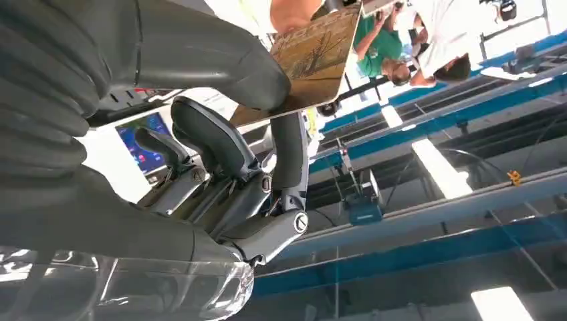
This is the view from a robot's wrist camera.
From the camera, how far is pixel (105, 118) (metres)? 1.267 m
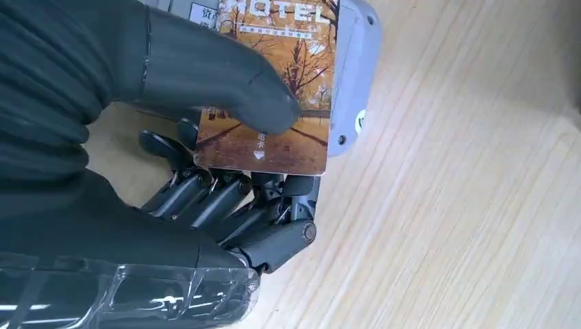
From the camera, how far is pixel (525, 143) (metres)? 0.235 m
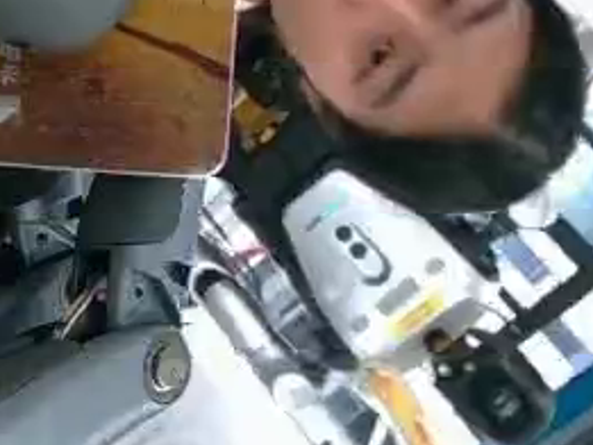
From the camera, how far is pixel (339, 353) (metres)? 2.097 m
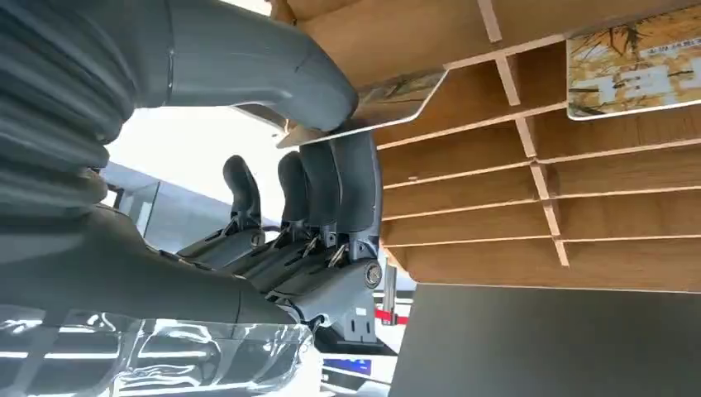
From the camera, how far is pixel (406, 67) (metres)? 0.140 m
